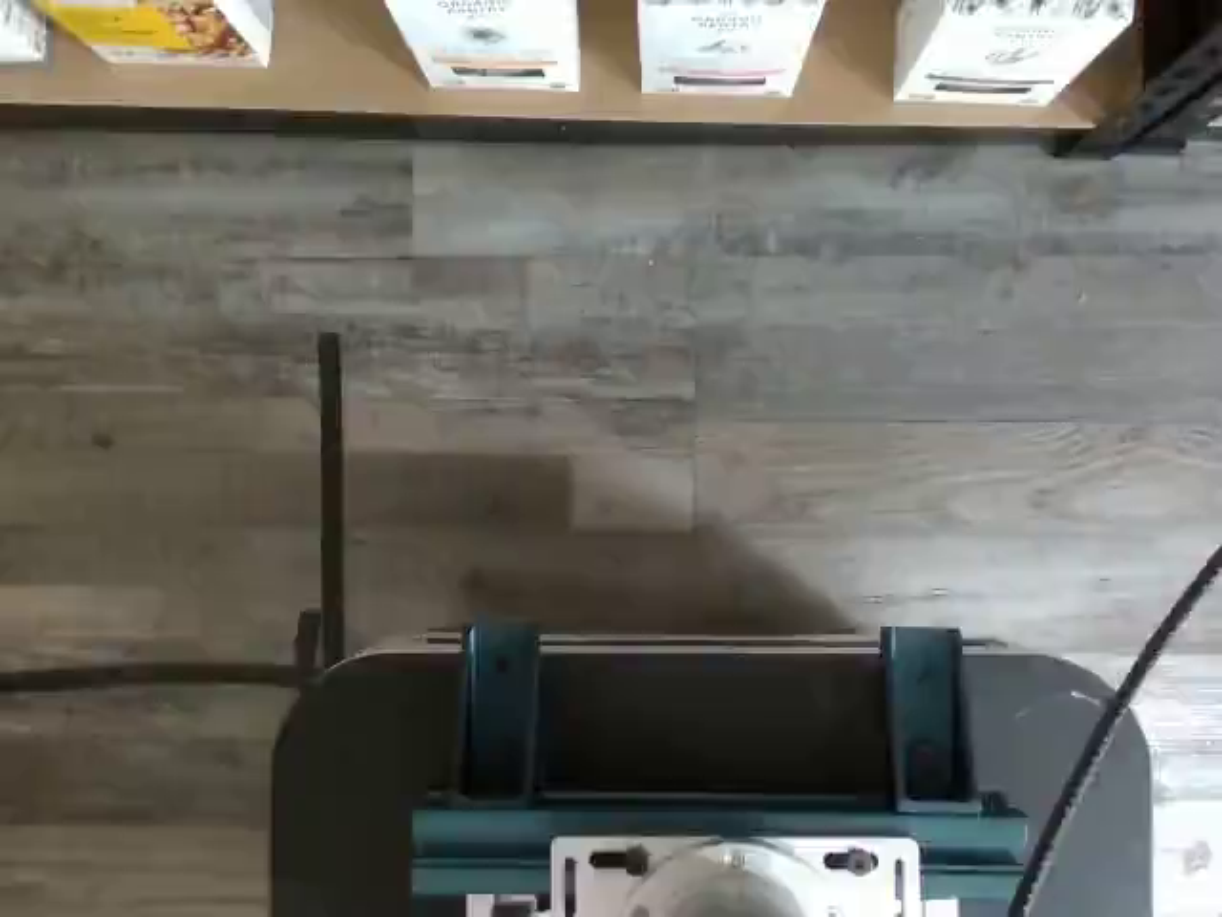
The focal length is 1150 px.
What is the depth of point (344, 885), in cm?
63.8
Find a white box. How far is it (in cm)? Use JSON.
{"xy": [701, 46], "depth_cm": 81.0}
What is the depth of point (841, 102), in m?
0.92
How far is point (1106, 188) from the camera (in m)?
0.99
